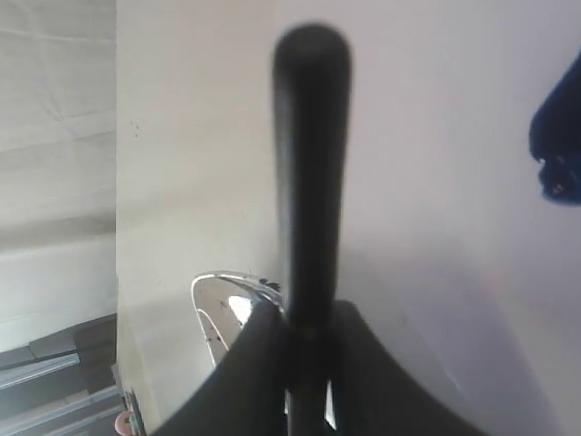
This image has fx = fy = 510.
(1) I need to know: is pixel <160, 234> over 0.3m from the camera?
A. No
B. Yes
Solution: B. Yes
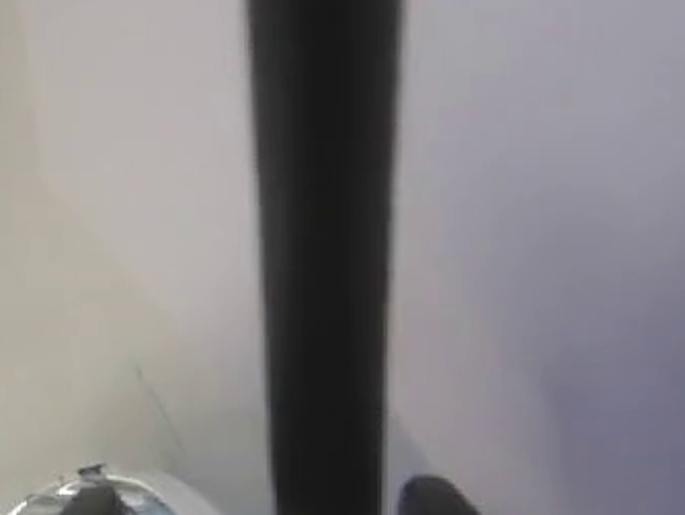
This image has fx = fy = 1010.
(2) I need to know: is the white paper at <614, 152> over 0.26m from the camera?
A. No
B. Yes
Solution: A. No
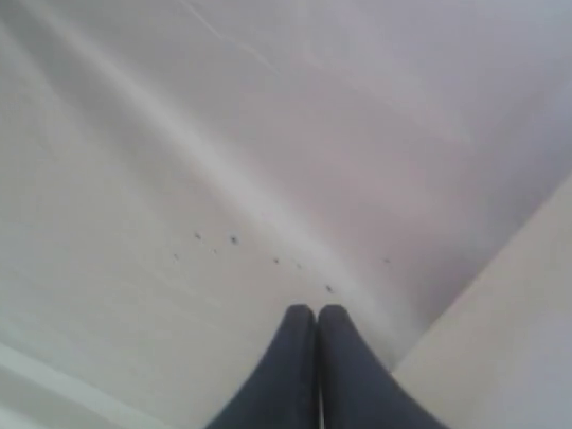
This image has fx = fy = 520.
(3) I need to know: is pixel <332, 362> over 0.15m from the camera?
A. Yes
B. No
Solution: B. No
